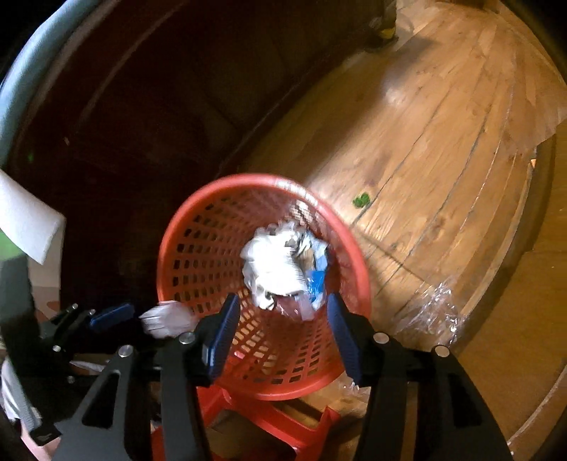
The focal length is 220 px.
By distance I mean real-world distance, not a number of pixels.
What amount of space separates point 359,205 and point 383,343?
14.48 inches

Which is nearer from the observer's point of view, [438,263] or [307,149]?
[438,263]

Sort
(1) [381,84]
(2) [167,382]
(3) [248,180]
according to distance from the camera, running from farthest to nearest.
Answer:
1. (1) [381,84]
2. (3) [248,180]
3. (2) [167,382]

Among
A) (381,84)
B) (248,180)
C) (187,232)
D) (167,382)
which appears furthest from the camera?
(381,84)

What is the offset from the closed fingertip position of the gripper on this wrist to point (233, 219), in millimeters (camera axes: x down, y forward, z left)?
(-75, 208, 79)

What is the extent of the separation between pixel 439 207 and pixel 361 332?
38.5 cm

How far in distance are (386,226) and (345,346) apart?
1.170 feet

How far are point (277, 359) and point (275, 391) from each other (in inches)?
2.99

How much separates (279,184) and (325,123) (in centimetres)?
30.3

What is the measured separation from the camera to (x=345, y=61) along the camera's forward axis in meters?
0.390

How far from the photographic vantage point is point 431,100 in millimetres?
330

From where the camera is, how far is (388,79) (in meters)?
0.360

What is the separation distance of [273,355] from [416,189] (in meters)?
0.394

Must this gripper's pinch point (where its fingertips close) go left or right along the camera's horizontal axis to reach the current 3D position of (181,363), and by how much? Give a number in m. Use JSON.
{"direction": "left", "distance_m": 0.038}

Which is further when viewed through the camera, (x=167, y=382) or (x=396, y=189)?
(x=396, y=189)

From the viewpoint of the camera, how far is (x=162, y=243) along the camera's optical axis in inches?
10.59

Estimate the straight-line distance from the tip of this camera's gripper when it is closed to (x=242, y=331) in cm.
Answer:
25.8

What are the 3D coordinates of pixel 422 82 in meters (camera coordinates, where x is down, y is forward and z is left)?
(-0.384, 0.334, -0.330)

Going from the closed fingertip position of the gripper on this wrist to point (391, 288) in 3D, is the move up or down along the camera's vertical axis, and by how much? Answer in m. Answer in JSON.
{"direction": "down", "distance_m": 0.050}

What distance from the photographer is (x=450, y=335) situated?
1.080 feet

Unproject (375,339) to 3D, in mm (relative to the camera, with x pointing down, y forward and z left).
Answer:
(38, 77, -37)

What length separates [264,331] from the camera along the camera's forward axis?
1.201 feet

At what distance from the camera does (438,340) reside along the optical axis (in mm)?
338

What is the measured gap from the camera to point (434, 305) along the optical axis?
354 mm

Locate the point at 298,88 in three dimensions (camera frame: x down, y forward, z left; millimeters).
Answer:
(-356, 412, -35)

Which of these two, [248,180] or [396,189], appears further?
[396,189]

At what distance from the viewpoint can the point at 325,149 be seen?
1.369ft
